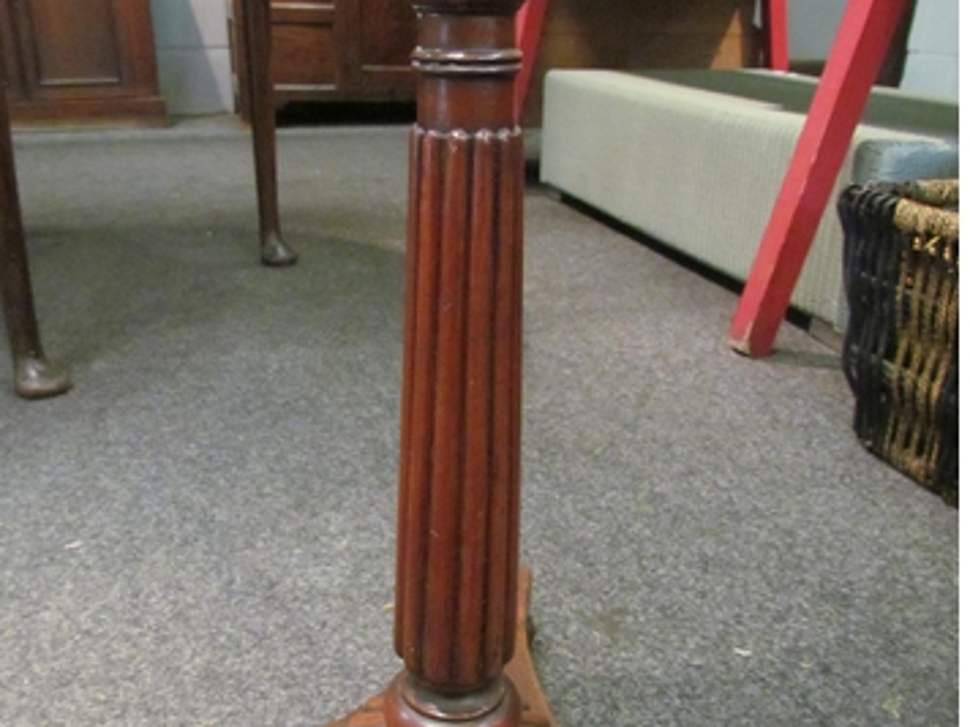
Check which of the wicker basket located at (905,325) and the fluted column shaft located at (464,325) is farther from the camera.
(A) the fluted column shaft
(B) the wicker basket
B
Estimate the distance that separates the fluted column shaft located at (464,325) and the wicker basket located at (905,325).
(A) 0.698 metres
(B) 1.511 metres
A
